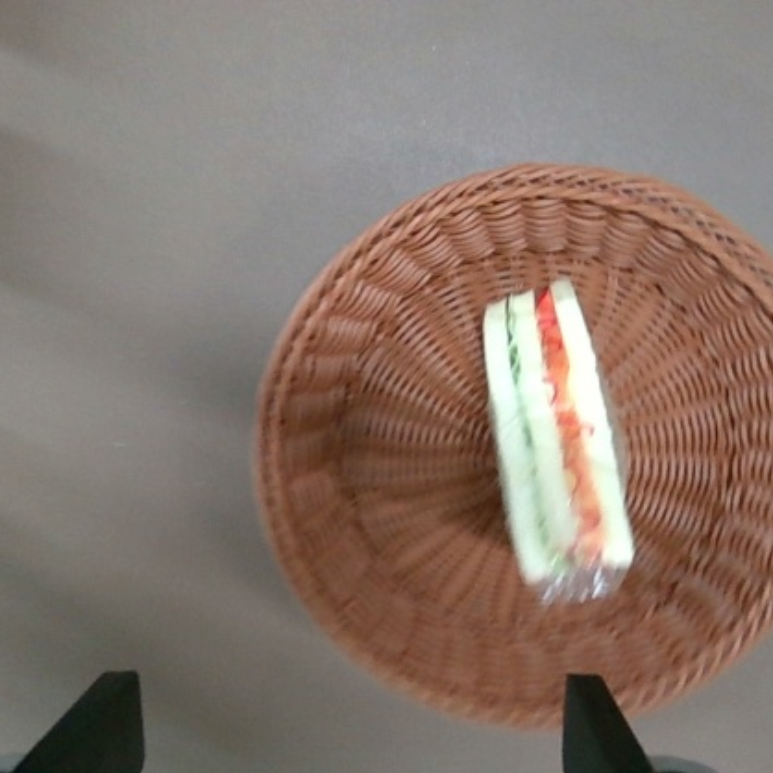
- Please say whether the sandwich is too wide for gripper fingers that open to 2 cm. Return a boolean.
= True
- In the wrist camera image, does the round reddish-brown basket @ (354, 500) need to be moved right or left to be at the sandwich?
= right
